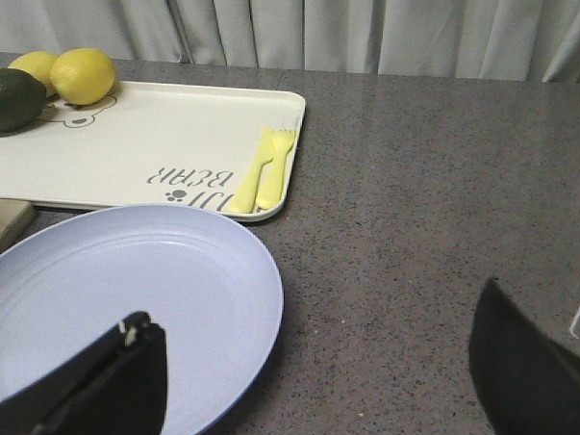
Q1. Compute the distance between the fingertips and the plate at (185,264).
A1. 293 mm

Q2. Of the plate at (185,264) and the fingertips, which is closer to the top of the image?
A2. the plate at (185,264)

